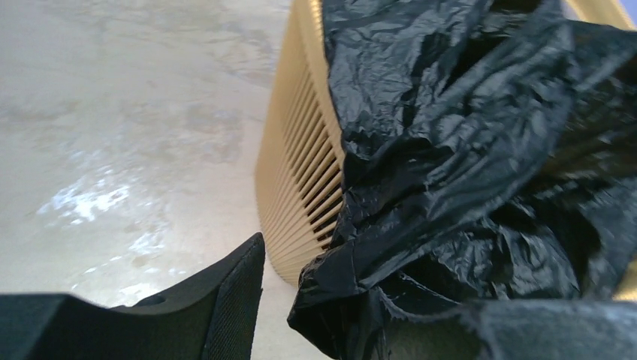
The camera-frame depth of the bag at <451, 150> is 5.0 inches.
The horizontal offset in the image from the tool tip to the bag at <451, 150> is 2.3 inches right.
